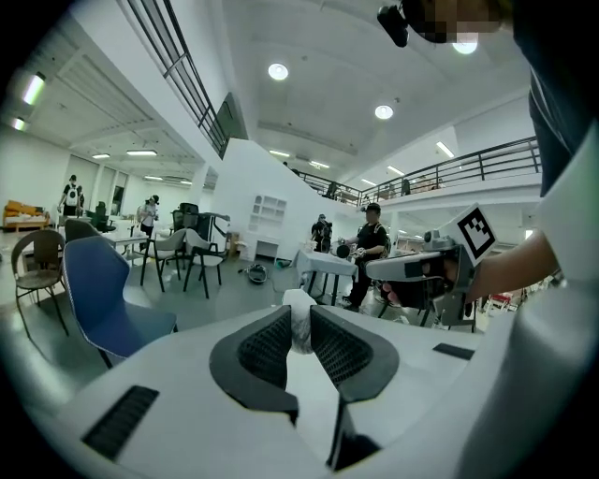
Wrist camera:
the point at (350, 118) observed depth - 518.3 cm
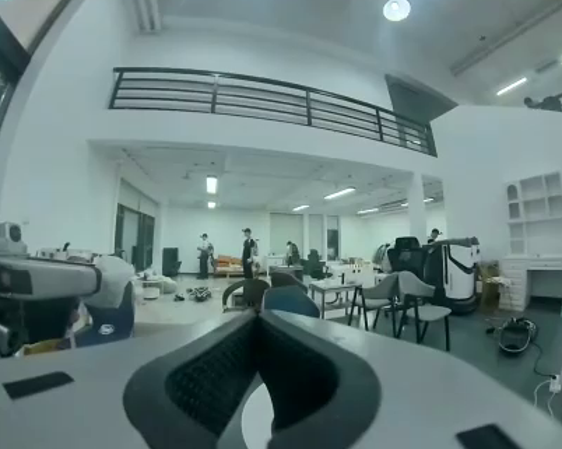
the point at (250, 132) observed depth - 309.8 cm
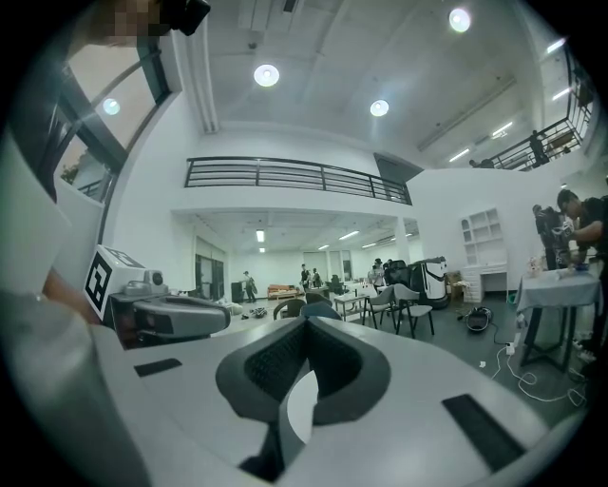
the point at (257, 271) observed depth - 698.4 cm
